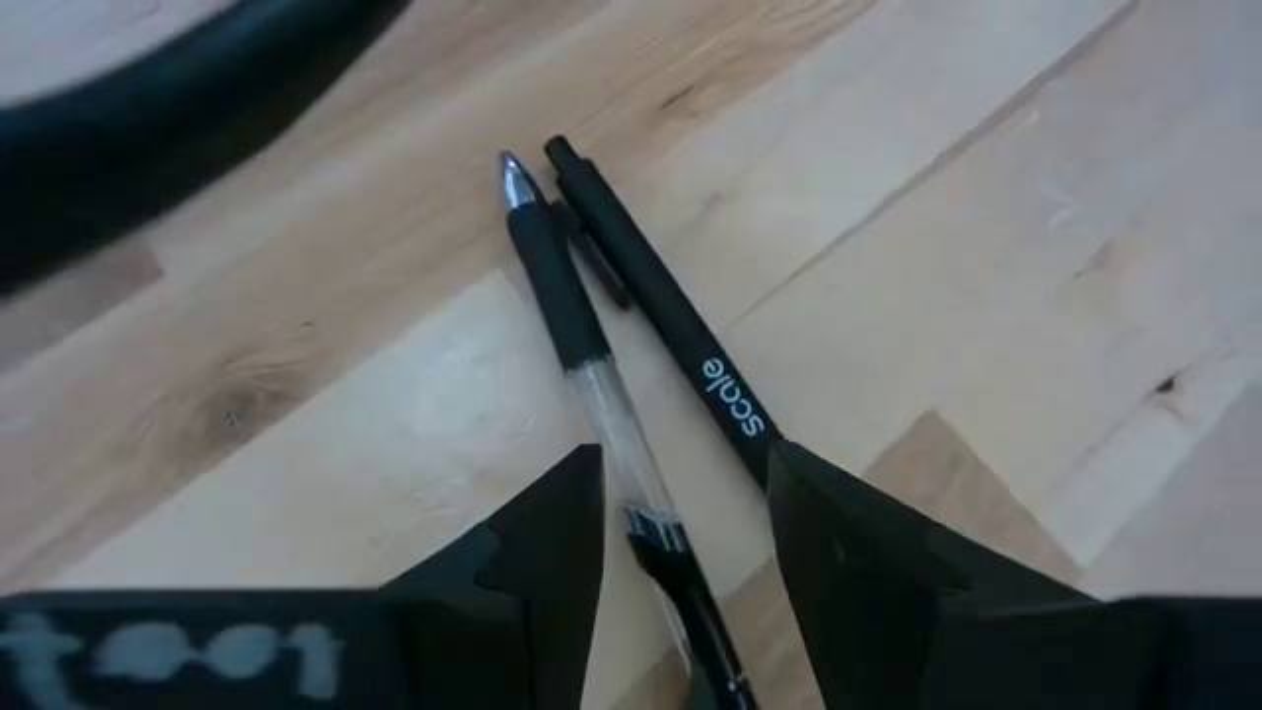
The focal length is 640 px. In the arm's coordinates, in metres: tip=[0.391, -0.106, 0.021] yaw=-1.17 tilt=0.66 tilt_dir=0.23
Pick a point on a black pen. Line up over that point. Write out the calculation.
Black pen: at (655, 525)
Where the gripper would land: (668, 489)
Offset right in the image: about -0.003 m
Offset up in the image: about -0.007 m
Image right, in the arm's axes = (cos(yaw), sin(yaw)) = (cos(-1.17), sin(-1.17)) = (0.390, -0.921)
Image up, in the arm's axes = (-sin(yaw), cos(yaw)) = (0.921, 0.390)
Move = offset right * image right + offset up * image up = -0.003 * (0.390, -0.921) + (-0.007) * (0.921, 0.390) = (-0.008, 0.000) m
Target = tip + move = (0.391, -0.106) + (-0.008, 0.000) = (0.383, -0.106) m
Length of the move = sqrt((-0.008)^2 + 0.000^2) = 0.008 m
Already lined up (within 0.02 m)? 0.008 < 0.02, so yes
